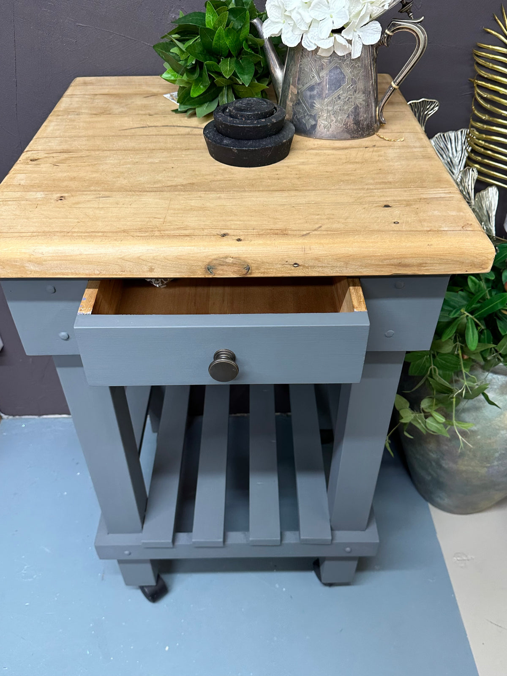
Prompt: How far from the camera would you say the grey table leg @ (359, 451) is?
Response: 113.2 cm.

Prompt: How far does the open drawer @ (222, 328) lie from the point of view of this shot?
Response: Depth: 87.3 cm.

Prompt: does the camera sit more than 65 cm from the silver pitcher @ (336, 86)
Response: Yep

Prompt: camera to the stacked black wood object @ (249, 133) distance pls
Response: That's 98.4 cm.

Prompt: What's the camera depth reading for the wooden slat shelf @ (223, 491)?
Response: 132.4 cm.

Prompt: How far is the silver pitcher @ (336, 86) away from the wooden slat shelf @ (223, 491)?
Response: It's about 67.5 cm.

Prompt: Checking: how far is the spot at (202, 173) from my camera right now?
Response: 99.0 cm from the camera.

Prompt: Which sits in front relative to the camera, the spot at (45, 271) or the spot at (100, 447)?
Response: The spot at (45, 271), by the look of it.

